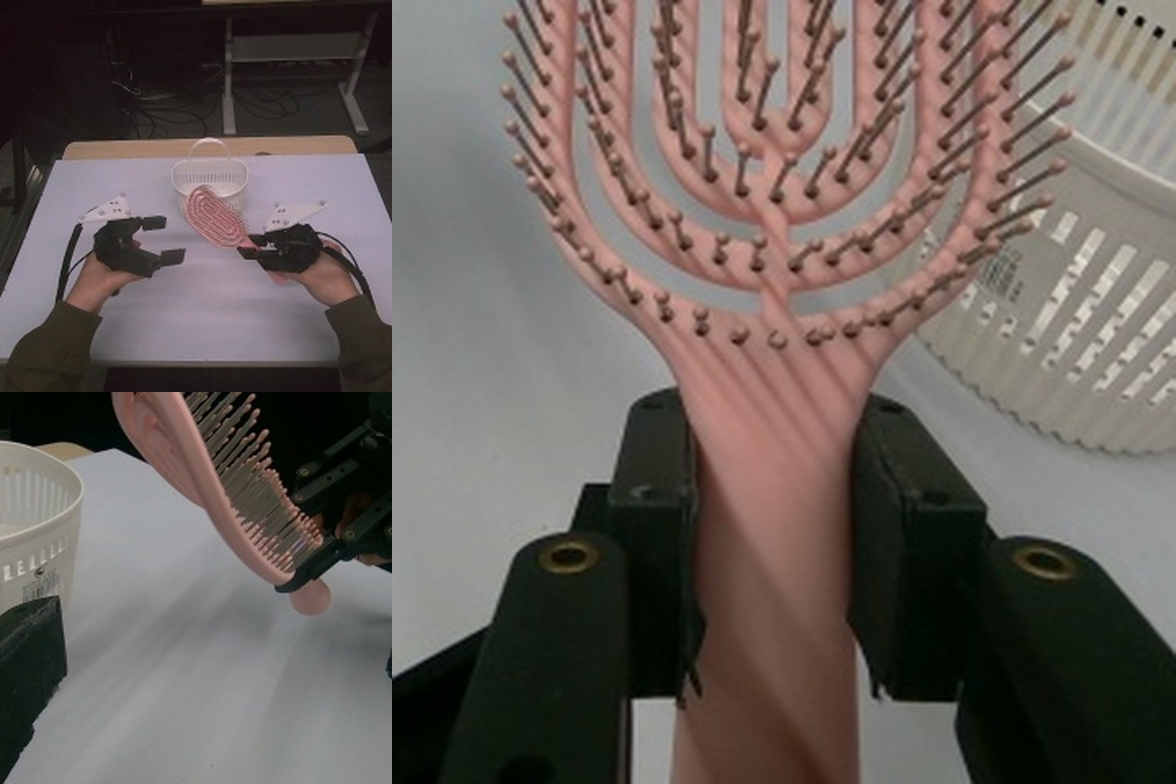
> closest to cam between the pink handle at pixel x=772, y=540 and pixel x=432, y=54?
The pink handle at pixel x=772, y=540
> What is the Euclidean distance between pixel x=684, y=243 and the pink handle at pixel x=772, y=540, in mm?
37 mm
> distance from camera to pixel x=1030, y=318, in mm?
216 mm
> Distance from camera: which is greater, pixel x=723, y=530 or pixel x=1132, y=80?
Pixel x=1132, y=80
